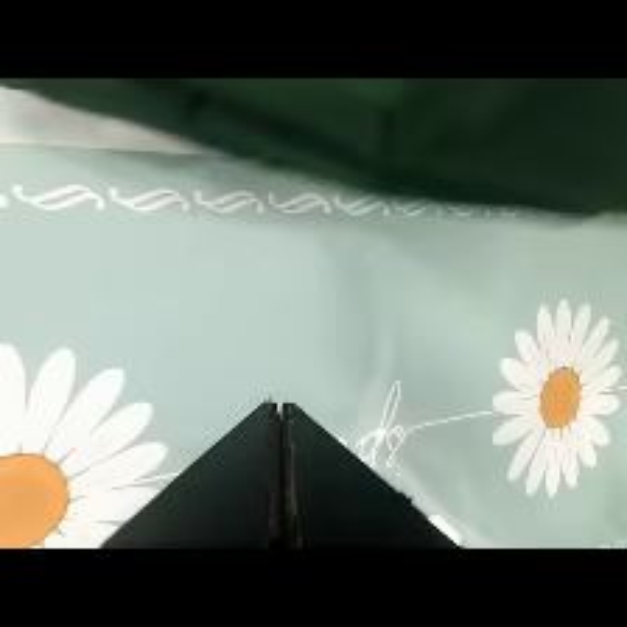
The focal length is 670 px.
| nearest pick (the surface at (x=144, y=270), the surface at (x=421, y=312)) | the surface at (x=144, y=270) |
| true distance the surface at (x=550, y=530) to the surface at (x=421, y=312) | 6.9 inches |
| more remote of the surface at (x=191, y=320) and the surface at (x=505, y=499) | the surface at (x=505, y=499) |
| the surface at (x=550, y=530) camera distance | 16.1 inches |
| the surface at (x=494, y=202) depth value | 13.9 inches |
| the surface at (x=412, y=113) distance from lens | 12.6 inches |
